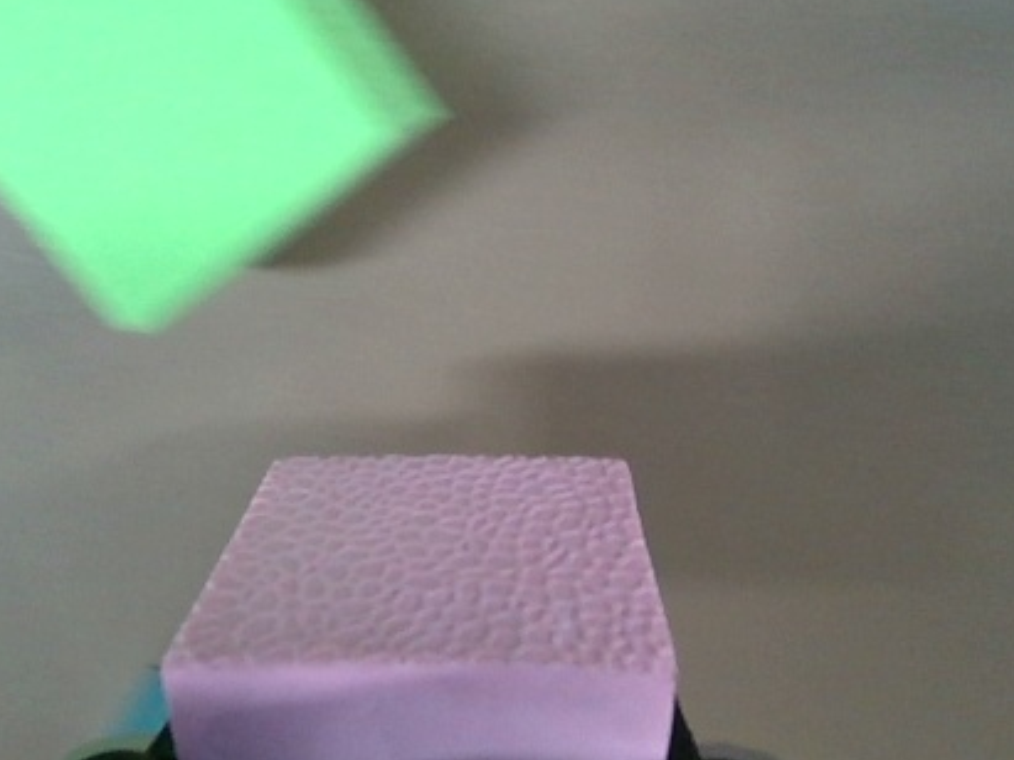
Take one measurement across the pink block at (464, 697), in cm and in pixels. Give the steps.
True span: about 5.8 cm
Edge pixels: (169, 697), (672, 697)
Span in pixels = 672 - 169 = 503 px
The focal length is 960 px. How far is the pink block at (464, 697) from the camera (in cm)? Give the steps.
Distance from the camera = focal length * true span / span in pixels = 960 * 5.8 / 503 = 11.1 cm
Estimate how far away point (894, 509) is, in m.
0.235
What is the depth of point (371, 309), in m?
0.229
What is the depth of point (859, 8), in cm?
20.1
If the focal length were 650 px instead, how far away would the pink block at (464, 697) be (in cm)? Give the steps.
Distance from the camera = focal length * true span / span in pixels = 650 * 5.8 / 503 = 7.5 cm
